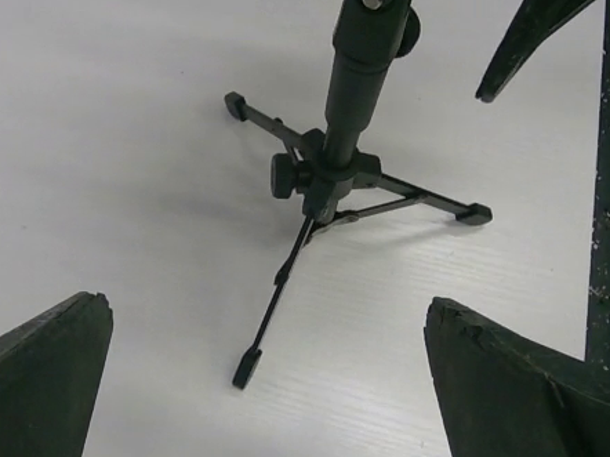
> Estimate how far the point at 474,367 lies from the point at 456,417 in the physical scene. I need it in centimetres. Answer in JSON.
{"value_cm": 1.8}
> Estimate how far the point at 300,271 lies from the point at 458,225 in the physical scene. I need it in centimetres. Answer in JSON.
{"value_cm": 10.2}
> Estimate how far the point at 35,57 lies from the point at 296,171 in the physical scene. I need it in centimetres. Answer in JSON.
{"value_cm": 22.6}
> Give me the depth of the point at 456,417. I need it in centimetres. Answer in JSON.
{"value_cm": 12.6}
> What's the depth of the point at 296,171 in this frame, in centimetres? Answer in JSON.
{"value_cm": 25.6}
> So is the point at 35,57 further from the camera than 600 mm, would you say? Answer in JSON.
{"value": false}
